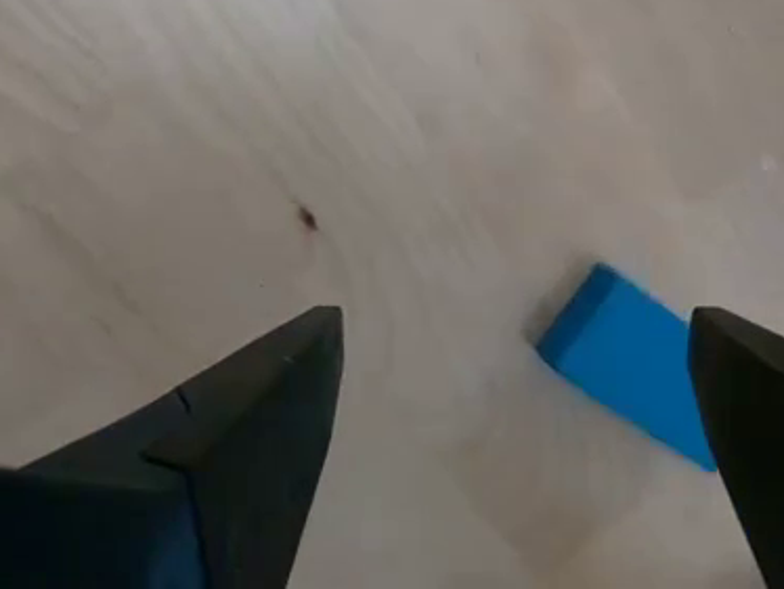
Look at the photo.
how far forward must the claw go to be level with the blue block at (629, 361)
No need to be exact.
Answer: Still 0.05 m.
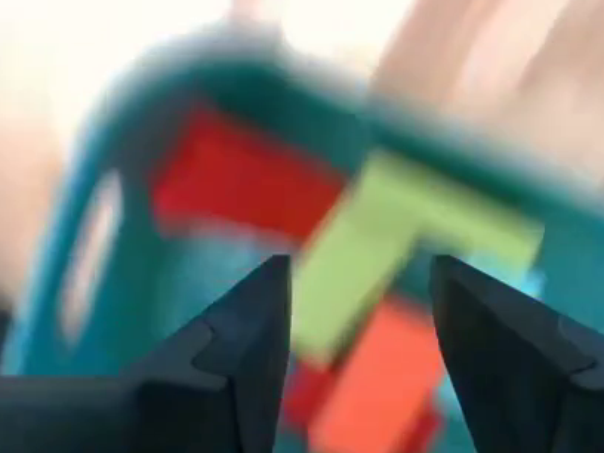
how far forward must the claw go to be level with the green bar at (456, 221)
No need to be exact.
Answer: Still 0.06 m.
